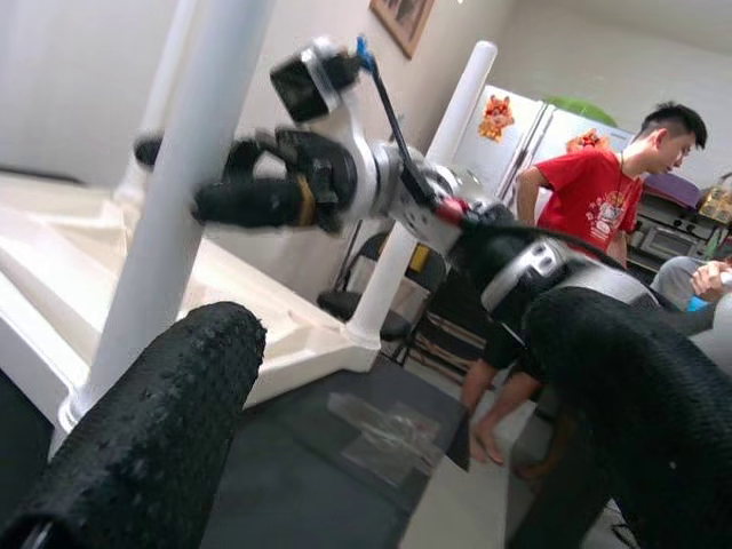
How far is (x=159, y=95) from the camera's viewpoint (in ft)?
2.462

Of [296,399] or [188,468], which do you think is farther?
[296,399]

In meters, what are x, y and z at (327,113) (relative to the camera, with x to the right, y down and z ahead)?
(-0.028, -0.103, 0.299)

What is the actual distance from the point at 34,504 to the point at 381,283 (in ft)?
1.781

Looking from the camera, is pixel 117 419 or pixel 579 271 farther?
pixel 579 271

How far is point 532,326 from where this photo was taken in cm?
10.3

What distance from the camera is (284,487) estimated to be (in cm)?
35.6

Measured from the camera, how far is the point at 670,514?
0.212 feet

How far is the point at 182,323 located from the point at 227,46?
0.180 metres

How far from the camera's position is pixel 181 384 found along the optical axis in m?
0.068

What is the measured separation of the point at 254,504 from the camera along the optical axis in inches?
12.76

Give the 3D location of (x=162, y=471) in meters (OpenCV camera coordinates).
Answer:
(-0.027, 0.026, 0.061)

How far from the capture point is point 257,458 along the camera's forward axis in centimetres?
37.4

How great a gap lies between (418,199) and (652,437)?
10.93 inches

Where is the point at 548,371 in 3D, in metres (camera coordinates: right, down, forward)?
(0.037, 0.020, 0.097)

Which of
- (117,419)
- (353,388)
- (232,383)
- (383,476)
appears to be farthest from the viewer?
(353,388)

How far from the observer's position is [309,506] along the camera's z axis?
0.348 meters

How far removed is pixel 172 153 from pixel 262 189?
0.154 feet

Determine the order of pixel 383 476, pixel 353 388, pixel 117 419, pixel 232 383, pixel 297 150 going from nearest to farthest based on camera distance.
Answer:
pixel 117 419, pixel 232 383, pixel 297 150, pixel 383 476, pixel 353 388

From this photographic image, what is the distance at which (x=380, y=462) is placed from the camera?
0.438m

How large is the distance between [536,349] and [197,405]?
70 millimetres

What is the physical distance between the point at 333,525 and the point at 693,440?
329mm
